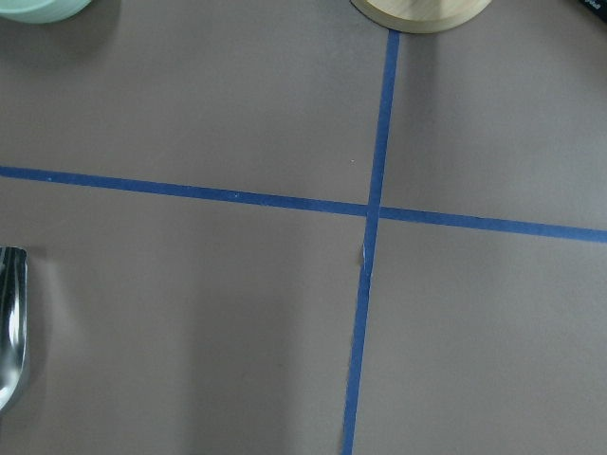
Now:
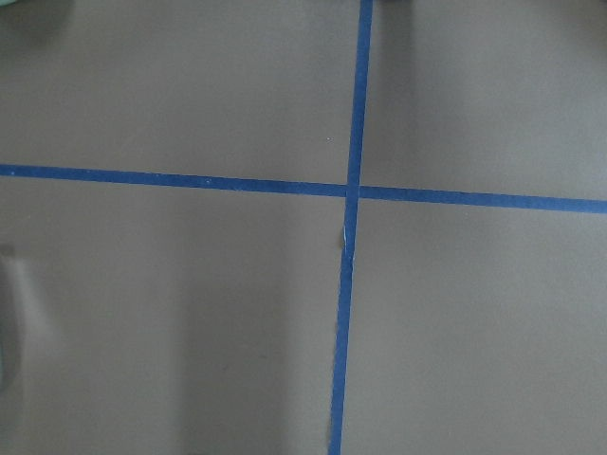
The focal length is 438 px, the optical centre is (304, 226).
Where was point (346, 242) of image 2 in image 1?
[365, 259]
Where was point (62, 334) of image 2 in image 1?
[88, 335]
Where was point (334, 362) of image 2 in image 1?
[349, 374]
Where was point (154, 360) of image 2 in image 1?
[175, 364]
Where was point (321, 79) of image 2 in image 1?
[348, 104]
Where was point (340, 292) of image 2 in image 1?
[357, 307]
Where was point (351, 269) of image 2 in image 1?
[369, 285]
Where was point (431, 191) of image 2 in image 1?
[447, 215]
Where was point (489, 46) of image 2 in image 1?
[507, 82]
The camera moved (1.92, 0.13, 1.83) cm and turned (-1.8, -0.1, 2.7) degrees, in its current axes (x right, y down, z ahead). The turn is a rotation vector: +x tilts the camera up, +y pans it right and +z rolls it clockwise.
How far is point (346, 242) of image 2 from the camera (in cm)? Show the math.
In image 1: (365, 259)
Lens distortion: small
Without the rotation = (365, 259) rotated by (1.8, 0.1, -2.7) degrees = (367, 242)
Disparity in x = 367 - 346 = 21 px
Pixels from centre = 367 - 304 = 63 px
Depth = (focal length * move right - pixels from centre * move ahead) / disparity = (438 * 1.92 - 63 * 1.83) / 21 = (840.96 - 115.29) / 21 = 725.67 / 21 = 34.6 cm
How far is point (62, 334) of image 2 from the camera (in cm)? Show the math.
In image 1: (88, 335)
Lens distortion: small
Without the rotation = (88, 335) rotated by (1.8, 0.1, -2.7) degrees = (96, 330)
Disparity in x = 96 - 62 = 34 px
Pixels from centre = 96 - 304 = -208 px
Depth = (focal length * move right - pixels from centre * move ahead) / disparity = (438 * 1.92 - (-208) * 1.83) / 34 = (840.96 - (-380.64)) / 34 = 1221.6 / 34 = 35.9 cm
